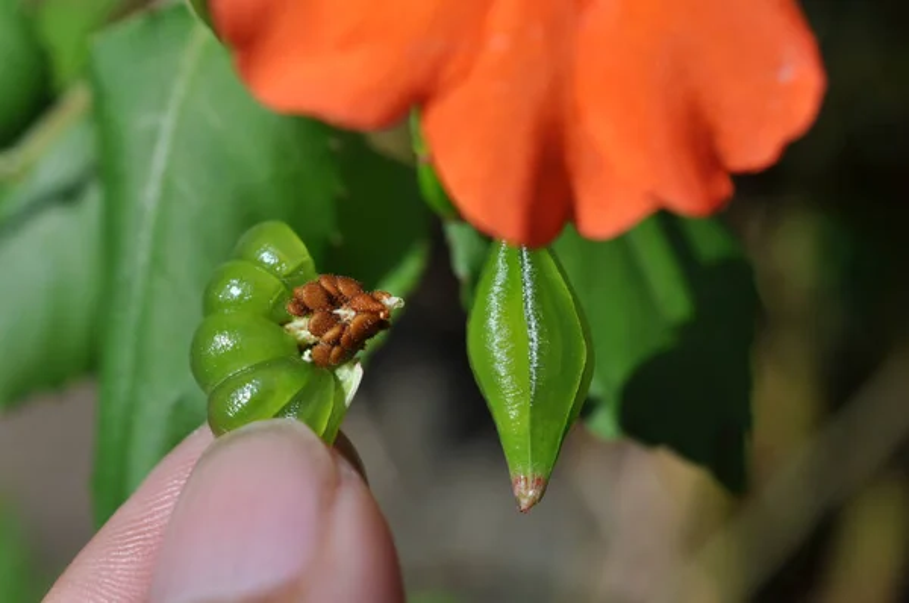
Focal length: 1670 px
<question>what is distance of the glossy green pod at (529,361) to the camera
[cm]</question>
<answer>approximately 12.7 cm</answer>
<question>I want to know how far the spot at pixel (585,8) is from the camera. [cm]</question>
<answer>approximately 12.5 cm</answer>
<question>what depth is the green leaf at (670,338) at
[cm]</question>
<answer>approximately 18.5 cm</answer>
<question>I'd like to know which is nearer the camera: the spot at pixel (182,308) or the cluster of brown seeds.</question>
<answer>the cluster of brown seeds</answer>
